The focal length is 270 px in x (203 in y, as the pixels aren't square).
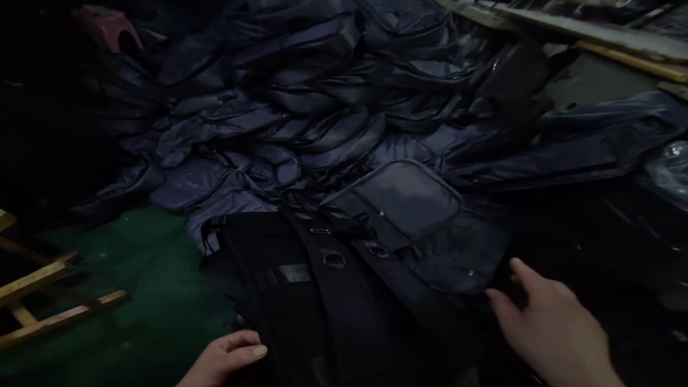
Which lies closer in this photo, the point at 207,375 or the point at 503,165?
the point at 207,375

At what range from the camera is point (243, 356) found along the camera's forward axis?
0.226 metres

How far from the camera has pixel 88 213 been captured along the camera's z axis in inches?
33.37

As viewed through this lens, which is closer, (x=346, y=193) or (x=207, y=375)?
(x=207, y=375)

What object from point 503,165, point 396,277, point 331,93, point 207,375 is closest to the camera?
point 207,375

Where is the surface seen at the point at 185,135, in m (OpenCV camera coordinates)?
(-0.691, -0.344, 1.146)

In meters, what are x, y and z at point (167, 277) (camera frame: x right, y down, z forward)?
(-0.601, 0.375, 0.773)

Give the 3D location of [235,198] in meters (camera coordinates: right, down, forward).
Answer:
(-0.404, 0.021, 0.959)

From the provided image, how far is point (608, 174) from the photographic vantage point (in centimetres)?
84.1

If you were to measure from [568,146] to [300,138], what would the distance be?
0.783m

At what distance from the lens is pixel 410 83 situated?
3.899 ft

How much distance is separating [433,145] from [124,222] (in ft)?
4.443

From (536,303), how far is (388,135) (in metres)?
1.098

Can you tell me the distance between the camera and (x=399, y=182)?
94.9cm

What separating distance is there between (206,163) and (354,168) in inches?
24.90

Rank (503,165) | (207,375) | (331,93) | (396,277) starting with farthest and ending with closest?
(331,93)
(503,165)
(396,277)
(207,375)

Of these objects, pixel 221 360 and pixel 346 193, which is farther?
pixel 346 193

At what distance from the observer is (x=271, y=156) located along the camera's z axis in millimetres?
1121

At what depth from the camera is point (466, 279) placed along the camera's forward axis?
107.6cm

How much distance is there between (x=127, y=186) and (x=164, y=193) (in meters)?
0.136

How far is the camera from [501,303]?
1.038 feet

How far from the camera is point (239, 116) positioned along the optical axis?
1095 mm

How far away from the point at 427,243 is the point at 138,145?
1393mm
